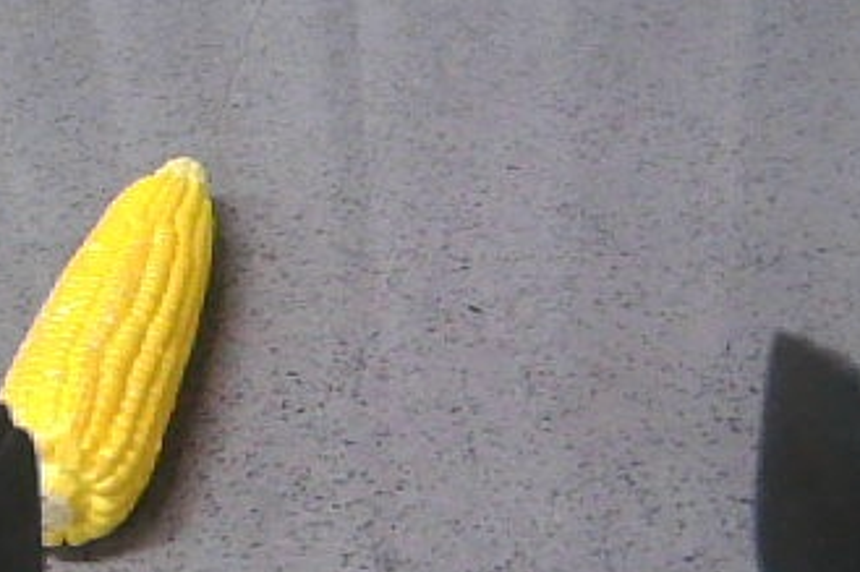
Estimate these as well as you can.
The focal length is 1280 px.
**How much lateral travel brings the tool tip in line with the corn? [meters]**
0.089 to the left

**depth of the corn
[meters]**
0.372

